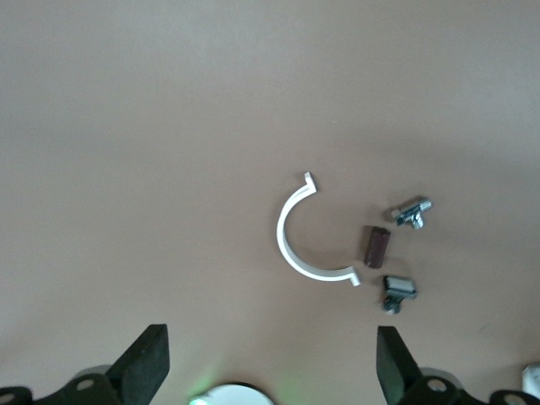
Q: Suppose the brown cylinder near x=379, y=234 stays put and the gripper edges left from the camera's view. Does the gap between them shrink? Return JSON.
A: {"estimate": "no"}
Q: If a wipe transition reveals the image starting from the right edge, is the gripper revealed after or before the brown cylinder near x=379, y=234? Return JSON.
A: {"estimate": "after"}
